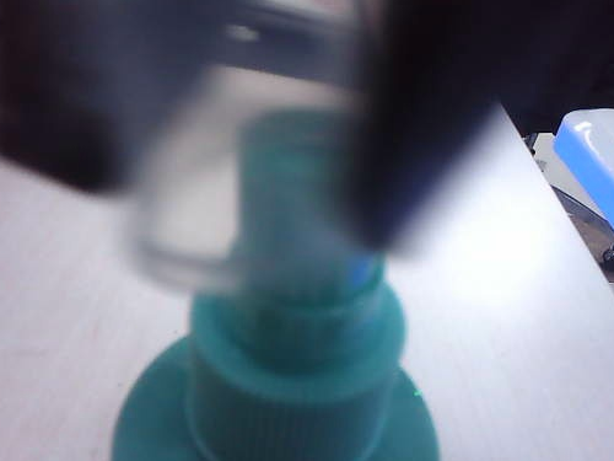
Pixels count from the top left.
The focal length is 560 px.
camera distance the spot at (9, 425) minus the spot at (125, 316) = -3.2 cm
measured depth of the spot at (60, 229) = 20.6 cm
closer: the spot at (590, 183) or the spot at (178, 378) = The spot at (178, 378)
